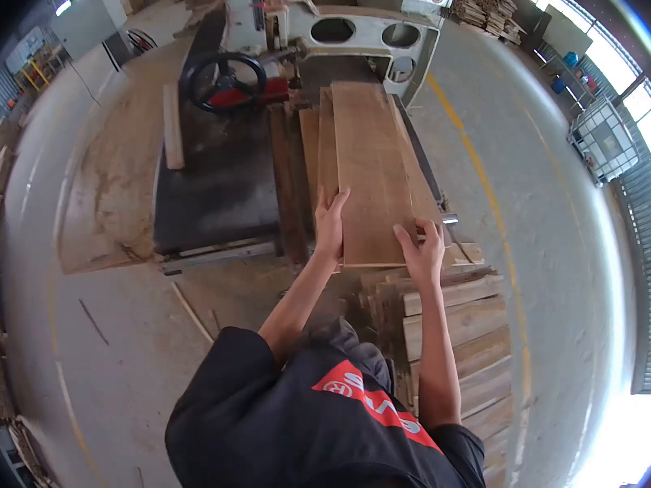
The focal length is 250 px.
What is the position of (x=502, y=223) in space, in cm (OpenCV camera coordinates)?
(140.0, -17.7, 162.2)

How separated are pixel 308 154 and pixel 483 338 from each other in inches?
38.44

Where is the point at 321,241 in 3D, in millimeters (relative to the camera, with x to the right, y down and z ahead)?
(-6, -5, 446)

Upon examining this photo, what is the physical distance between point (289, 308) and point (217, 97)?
81.6 cm

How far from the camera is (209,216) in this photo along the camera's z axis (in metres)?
0.686

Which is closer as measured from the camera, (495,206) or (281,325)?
(281,325)

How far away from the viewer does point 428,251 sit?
1.342ft

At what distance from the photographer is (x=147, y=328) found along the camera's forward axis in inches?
47.60

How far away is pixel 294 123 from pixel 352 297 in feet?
3.291

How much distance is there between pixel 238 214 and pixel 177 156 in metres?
0.309

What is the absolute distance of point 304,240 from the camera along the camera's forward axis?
631mm

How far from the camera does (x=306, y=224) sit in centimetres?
63.5

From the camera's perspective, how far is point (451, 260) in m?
1.481

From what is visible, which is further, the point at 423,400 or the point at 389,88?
the point at 389,88

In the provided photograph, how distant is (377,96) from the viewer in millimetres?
580

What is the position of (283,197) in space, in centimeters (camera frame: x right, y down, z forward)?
(-10.9, -12.1, 63.6)

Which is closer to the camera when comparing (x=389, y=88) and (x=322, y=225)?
(x=322, y=225)

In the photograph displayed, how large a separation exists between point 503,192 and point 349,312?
164.2cm

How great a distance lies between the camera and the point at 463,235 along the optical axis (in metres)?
1.560

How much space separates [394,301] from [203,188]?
0.796 metres

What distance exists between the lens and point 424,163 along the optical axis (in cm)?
71.9

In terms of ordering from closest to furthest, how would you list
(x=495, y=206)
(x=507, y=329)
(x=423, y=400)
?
(x=423, y=400) → (x=507, y=329) → (x=495, y=206)

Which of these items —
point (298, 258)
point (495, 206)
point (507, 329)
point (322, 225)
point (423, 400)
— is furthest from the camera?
point (495, 206)
